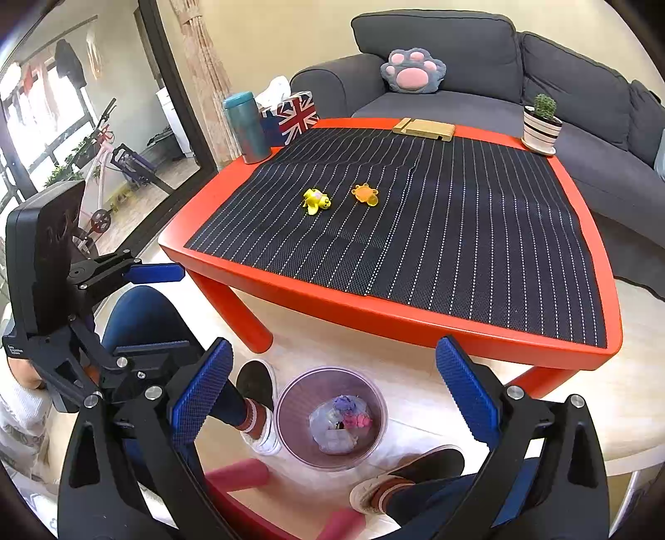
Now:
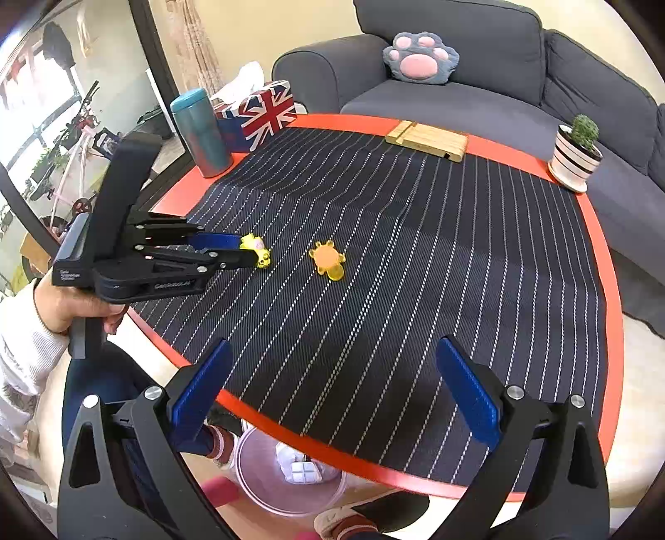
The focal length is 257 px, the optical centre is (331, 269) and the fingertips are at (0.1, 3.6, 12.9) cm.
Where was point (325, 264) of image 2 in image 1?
[365, 196]
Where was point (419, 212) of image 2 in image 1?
[424, 169]
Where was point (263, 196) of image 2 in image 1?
[307, 167]
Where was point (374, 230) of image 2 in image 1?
[394, 177]
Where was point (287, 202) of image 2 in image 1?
[327, 169]
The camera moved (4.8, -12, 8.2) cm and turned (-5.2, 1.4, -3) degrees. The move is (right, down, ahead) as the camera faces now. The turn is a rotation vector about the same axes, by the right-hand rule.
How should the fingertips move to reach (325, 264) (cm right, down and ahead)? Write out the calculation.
Match in image 1: (365, 196)
Lens distortion: small
With the camera's turn undone = (365, 196) rotated by (5.2, -1.4, 3) degrees = (364, 172)
Shift in y = 172 - 264 = -92 px
Pixels from centre = 172 - 269 = -97 px
Depth = (focal length × move down - pixels from centre × move ahead) / shift = (257 × (-12) - (-97) × 8.2) / (-92) = (-3084 - (-795.4)) / (-92) = -2288.6 / (-92) = 24.9 cm
Right of the camera = (x - centre x) × depth / focal length = (325 - 331) × 24.9 / 257 = -0.6 cm
Down from the camera = (y - centre y) × depth / focal length = (264 - 269) × 24.9 / 257 = -0.5 cm
Offset = (right, down, depth) - fingertips = (-0.6, -0.5, 24.9) - (0.1, 3.6, 12.9) = (-0.7, -4.1, 12.0) cm
If I closed now, would that point be between the fingertips? no
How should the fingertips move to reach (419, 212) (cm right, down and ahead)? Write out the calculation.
Match in image 1: (424, 169)
Lens distortion: too large to triangulate
Estimated depth ≈ 27.6 cm
Right of the camera ≈ 10.1 cm
Down from the camera ≈ -6.4 cm
Offset = (right, down, depth) - fingertips = (10.1, -6.4, 27.6) - (0.1, 3.6, 12.9) = (10.0, -10.0, 14.7) cm
If I closed now, would that point be between the fingertips? no
